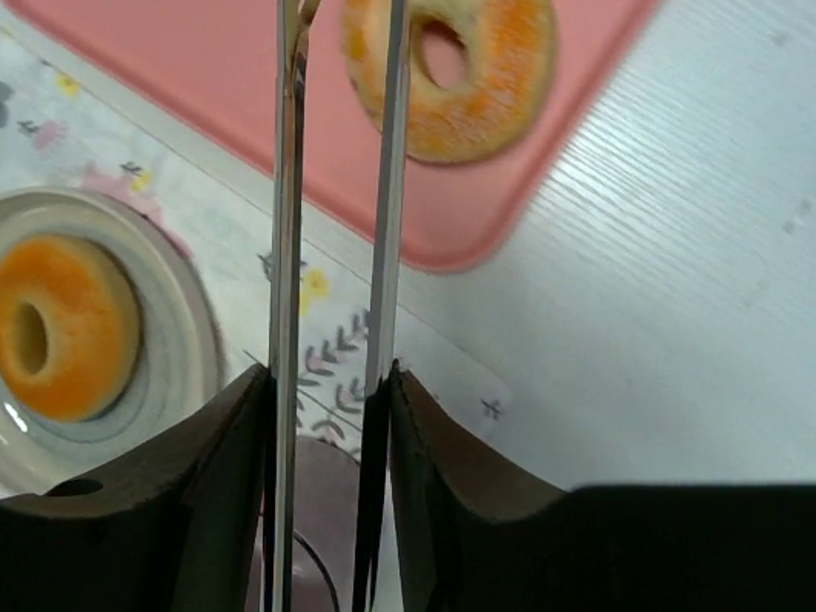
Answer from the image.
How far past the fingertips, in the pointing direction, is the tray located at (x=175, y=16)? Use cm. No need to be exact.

22 cm

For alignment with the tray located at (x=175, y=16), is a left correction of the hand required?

yes

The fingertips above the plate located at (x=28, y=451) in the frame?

yes

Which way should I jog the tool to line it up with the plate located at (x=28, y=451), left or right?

left

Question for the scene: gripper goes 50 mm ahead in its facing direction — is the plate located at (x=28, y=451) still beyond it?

yes

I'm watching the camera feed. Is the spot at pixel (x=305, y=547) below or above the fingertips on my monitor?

below

